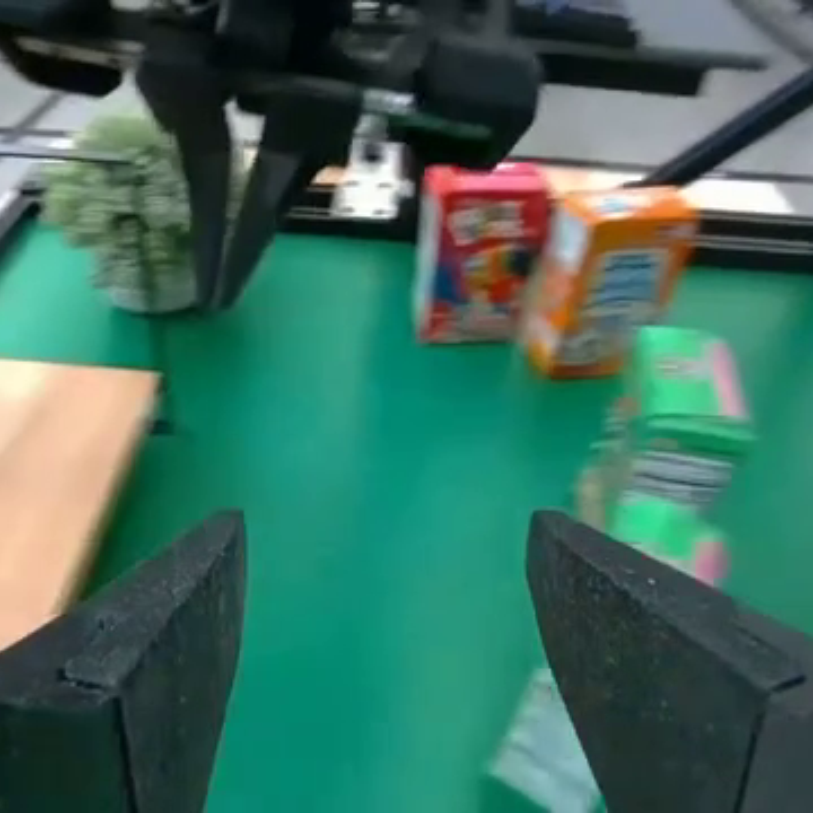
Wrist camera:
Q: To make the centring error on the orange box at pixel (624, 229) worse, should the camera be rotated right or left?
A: left
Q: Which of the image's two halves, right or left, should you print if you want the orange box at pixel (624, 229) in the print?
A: right
